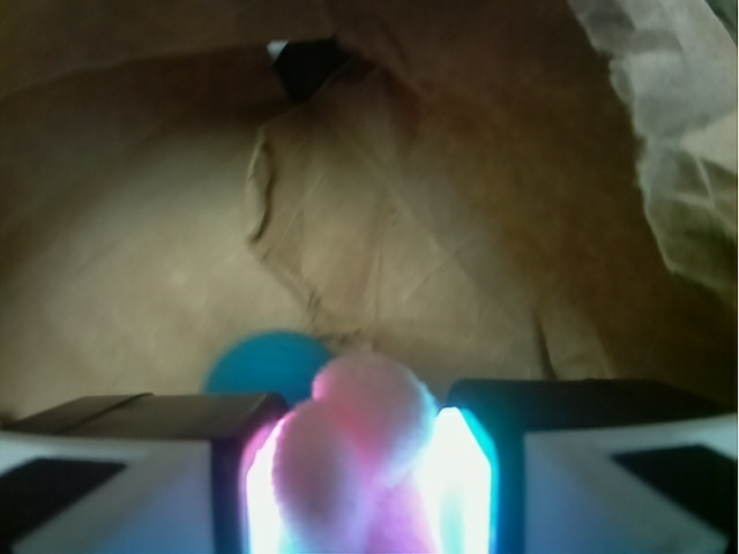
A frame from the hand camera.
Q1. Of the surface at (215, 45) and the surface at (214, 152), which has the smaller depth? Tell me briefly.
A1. The surface at (215, 45) is closest.

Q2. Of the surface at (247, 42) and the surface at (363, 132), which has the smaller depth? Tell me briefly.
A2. The surface at (247, 42) is closest.

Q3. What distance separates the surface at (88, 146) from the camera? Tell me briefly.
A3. It's roughly 11.1 cm from the lens.

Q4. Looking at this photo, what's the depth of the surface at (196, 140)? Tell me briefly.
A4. That's 12.7 cm.

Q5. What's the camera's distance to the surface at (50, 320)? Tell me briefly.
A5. Roughly 11.4 cm.

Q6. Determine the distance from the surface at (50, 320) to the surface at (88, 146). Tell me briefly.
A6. Around 5.6 cm, point to point.

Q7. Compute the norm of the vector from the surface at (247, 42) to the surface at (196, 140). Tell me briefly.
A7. roughly 6.0 cm

